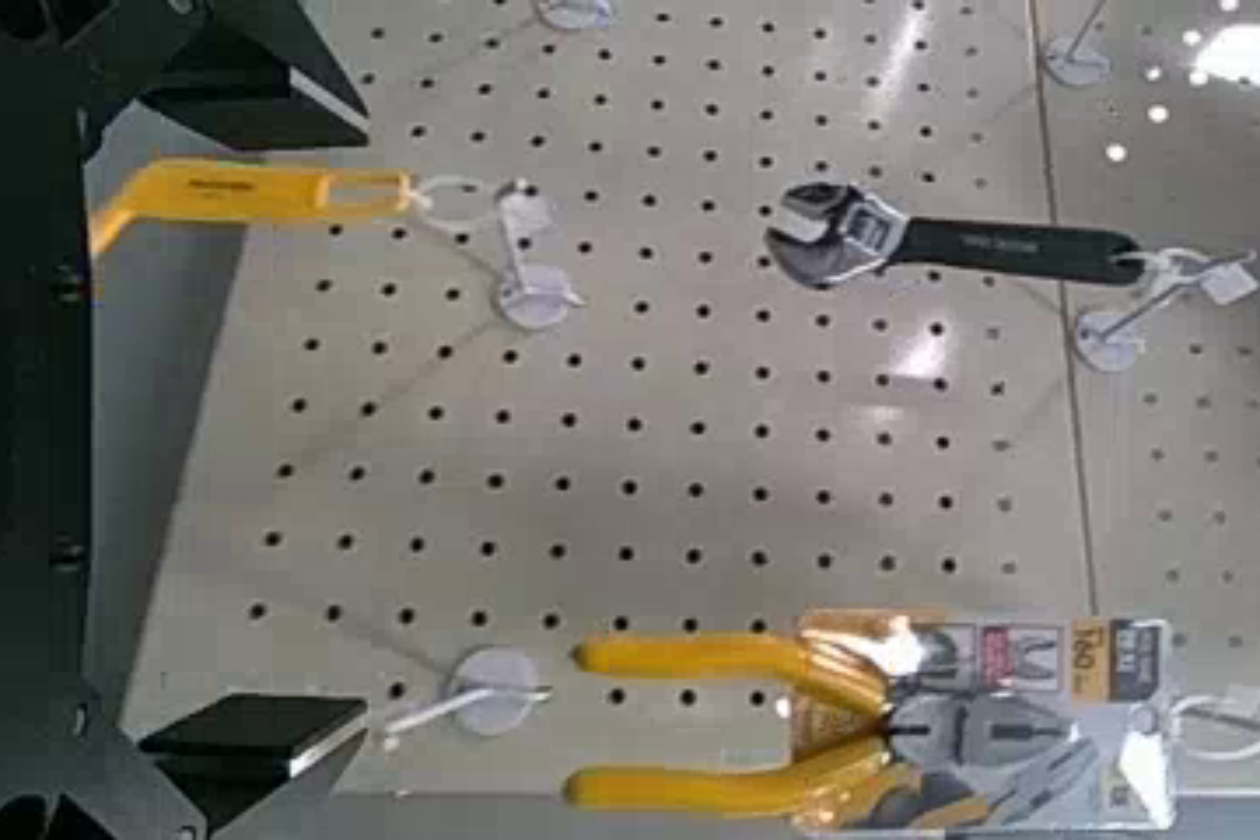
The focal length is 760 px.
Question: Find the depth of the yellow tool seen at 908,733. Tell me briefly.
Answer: Depth: 9.2 in.

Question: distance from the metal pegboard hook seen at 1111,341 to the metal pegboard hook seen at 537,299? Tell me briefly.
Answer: The distance is about 11.2 in.

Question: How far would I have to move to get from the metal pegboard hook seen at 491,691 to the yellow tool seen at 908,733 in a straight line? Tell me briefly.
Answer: About 6.5 in apart.

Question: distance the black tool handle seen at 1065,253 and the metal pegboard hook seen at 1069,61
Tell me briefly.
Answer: approx 8.4 in

